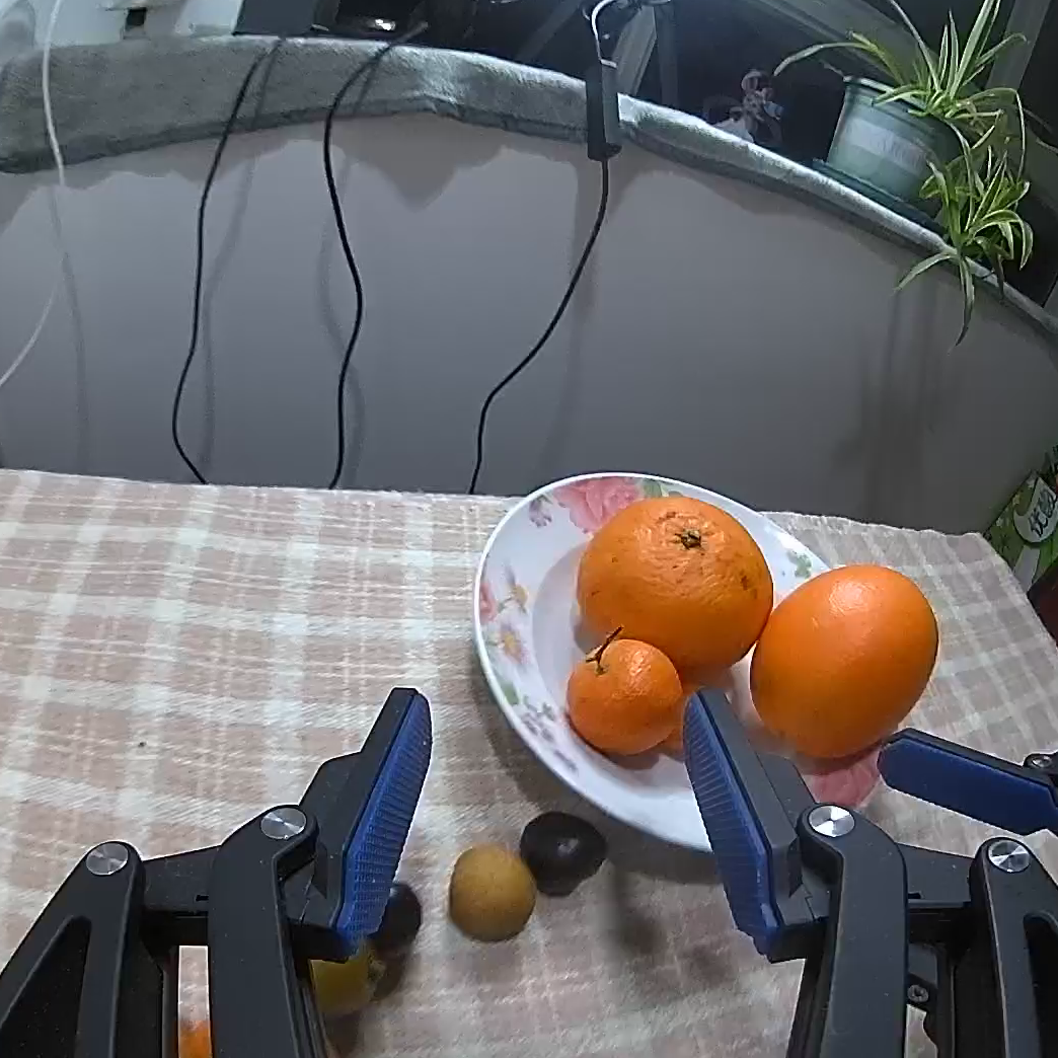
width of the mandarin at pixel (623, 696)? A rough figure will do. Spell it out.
thirty-eight millimetres
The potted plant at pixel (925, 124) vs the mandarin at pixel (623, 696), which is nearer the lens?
the mandarin
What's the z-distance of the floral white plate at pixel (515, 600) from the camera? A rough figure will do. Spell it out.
two hundred twenty-two millimetres
